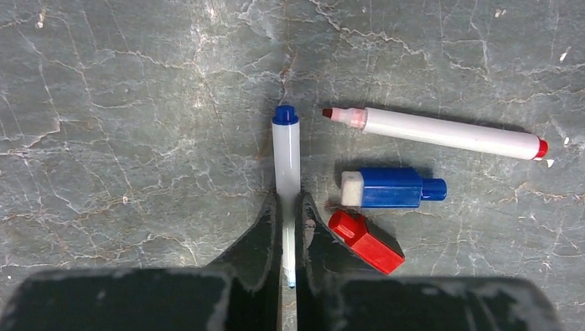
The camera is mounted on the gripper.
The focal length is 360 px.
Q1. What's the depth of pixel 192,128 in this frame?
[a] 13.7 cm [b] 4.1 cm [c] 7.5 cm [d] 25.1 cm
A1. [a] 13.7 cm

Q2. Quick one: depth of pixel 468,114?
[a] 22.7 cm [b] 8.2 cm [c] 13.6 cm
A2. [c] 13.6 cm

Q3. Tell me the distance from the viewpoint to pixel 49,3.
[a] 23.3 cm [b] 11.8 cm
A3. [b] 11.8 cm

